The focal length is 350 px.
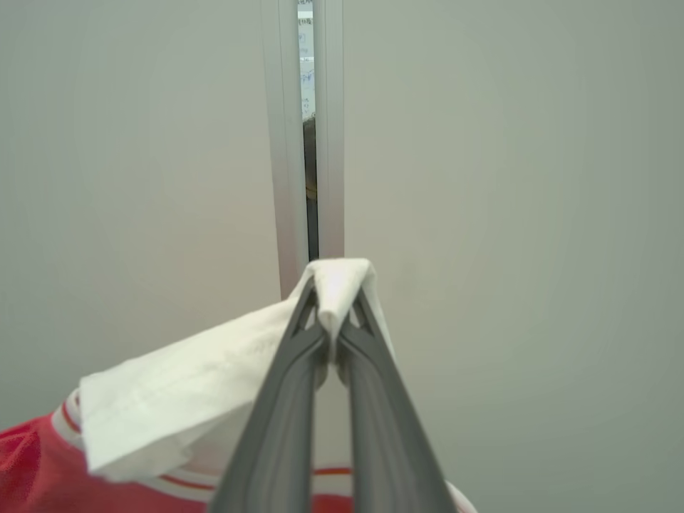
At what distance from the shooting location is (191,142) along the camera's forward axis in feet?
1.364

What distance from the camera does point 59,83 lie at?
0.402 metres

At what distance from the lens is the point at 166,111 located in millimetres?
408

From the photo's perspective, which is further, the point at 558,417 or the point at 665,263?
the point at 558,417

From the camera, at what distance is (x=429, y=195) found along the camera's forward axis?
424 millimetres

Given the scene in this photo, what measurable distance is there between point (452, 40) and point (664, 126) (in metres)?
0.256

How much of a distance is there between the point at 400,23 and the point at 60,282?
0.548 meters

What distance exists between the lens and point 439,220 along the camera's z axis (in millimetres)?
430

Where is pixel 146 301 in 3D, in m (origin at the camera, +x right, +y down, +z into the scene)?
(-0.267, 0.061, 0.463)

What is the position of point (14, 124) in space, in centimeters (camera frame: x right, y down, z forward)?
(-42.2, -17.1, 41.4)

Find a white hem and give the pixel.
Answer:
(178, 399)

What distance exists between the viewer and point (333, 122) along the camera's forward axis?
0.407m

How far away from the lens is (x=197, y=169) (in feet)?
1.388

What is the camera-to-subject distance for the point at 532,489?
0.518 metres

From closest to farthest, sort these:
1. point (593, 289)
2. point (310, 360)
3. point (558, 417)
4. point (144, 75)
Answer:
point (310, 360) → point (144, 75) → point (593, 289) → point (558, 417)

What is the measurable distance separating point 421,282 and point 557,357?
0.669ft

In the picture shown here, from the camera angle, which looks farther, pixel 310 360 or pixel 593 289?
pixel 593 289

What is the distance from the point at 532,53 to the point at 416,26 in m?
0.130
